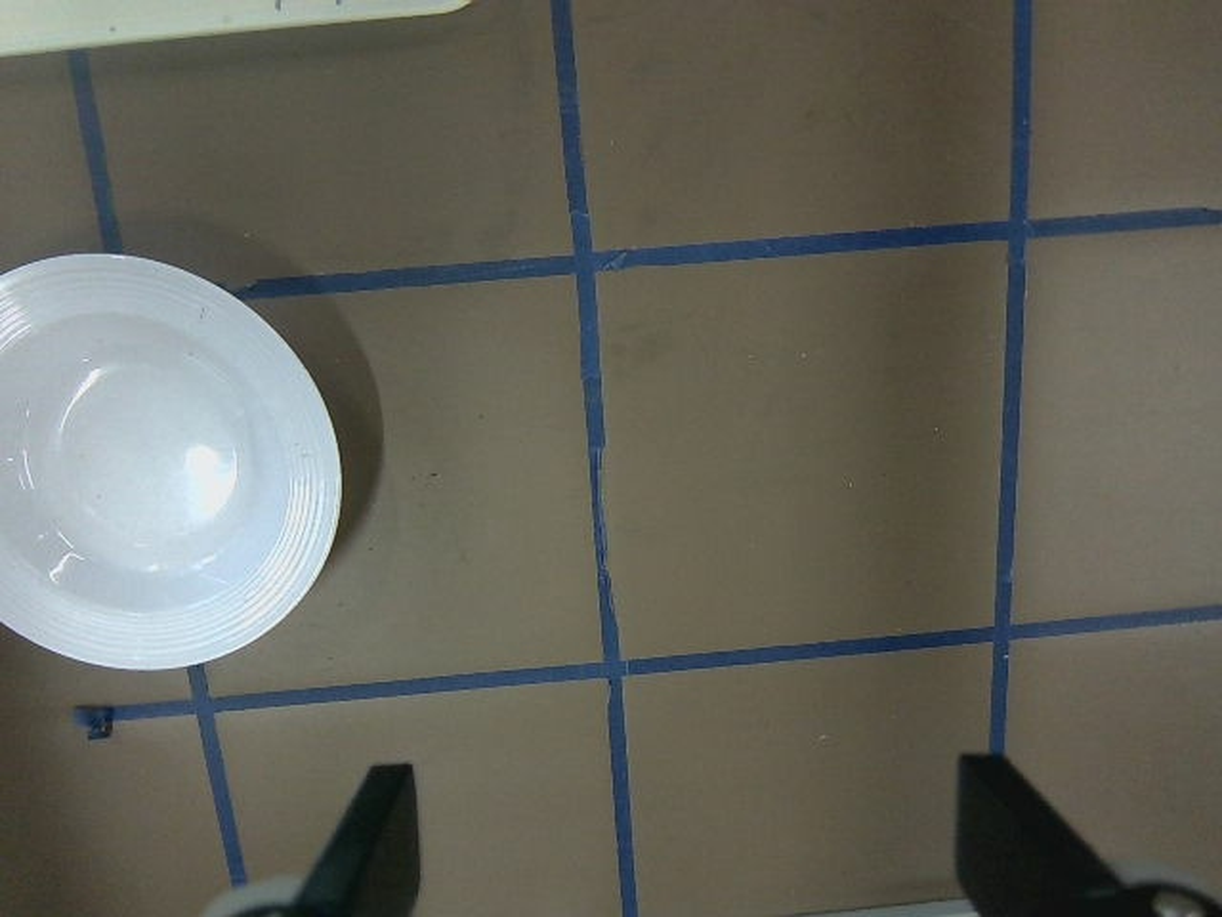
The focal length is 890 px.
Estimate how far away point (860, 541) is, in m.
0.522
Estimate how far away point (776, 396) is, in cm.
49.9
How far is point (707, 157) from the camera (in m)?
0.468
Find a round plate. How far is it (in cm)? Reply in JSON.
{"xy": [155, 490], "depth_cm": 48.7}
